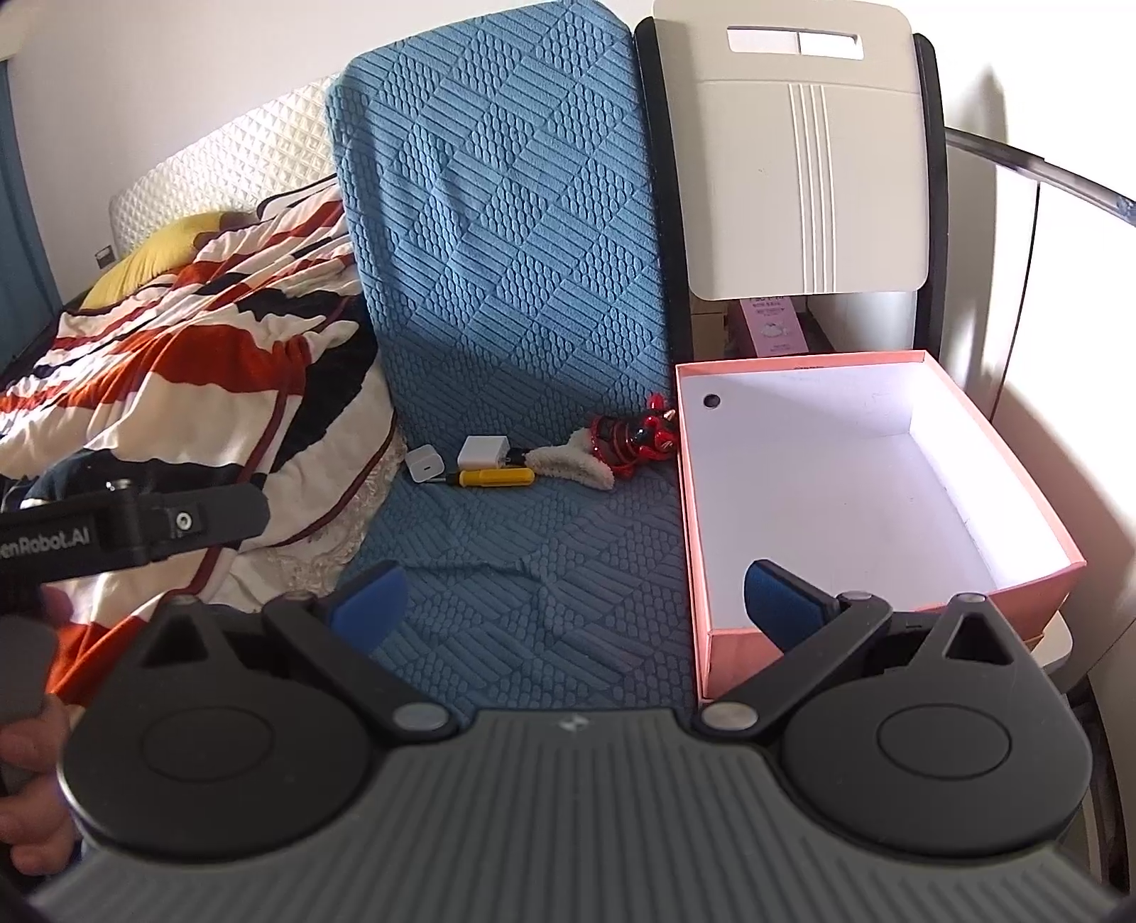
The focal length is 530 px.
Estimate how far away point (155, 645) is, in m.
0.060
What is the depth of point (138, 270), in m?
1.200
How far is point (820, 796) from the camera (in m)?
0.041
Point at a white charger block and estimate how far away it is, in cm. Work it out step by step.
Location: (483, 453)
Endpoints: (459, 453), (508, 450)
Span in pixels = sqrt((508 - 459)^2 + (453 - 450)^2) = 49 px
Real span: about 6.1 cm
Depth = focal length * real span / span in pixels = 530 * 6.1 / 49 = 66.0 cm
